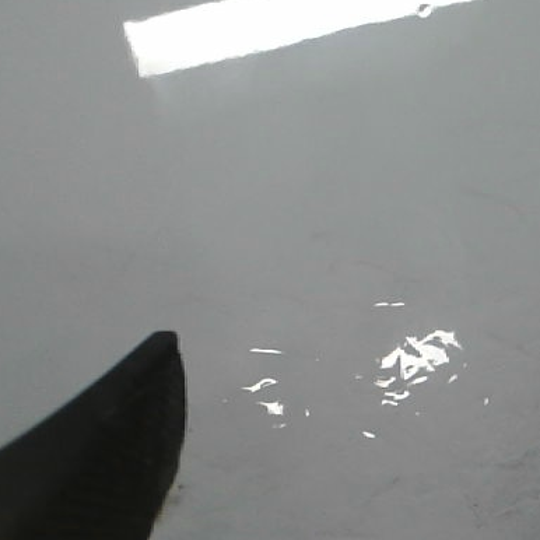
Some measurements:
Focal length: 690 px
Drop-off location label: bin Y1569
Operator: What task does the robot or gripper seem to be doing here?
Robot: No clear task can be made out, as only a dark finger over a shiny grey surface is in view.
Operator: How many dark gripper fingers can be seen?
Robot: One dark gripper finger can be seen.
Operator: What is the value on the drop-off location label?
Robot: Y1569
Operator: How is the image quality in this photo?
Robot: The picture is soft and a bit grainy, with some blown-out white glare.
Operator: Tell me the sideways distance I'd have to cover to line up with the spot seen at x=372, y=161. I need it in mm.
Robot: Right 3 millimetres.
